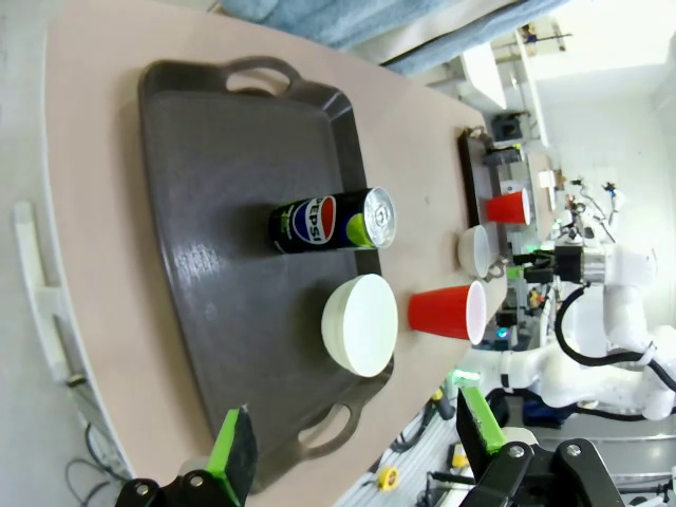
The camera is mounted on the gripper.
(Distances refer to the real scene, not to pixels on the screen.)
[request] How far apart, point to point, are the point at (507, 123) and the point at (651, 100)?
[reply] 2110 mm
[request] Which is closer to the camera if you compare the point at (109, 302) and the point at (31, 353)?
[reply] the point at (109, 302)
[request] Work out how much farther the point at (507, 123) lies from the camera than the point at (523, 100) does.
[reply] 714 mm
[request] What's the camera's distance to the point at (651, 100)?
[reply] 3373 mm
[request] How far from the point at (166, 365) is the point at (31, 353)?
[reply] 852 mm
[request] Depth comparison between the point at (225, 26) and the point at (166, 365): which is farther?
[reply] the point at (225, 26)
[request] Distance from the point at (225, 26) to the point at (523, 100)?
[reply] 4604 mm
